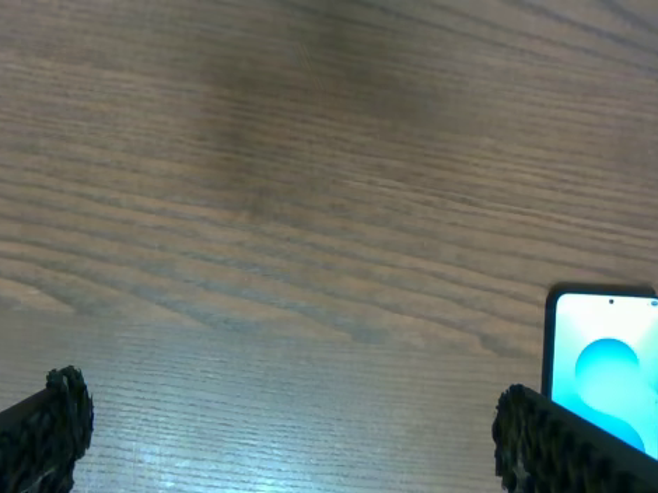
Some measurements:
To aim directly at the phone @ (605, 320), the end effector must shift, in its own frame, down.
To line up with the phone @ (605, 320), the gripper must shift right.
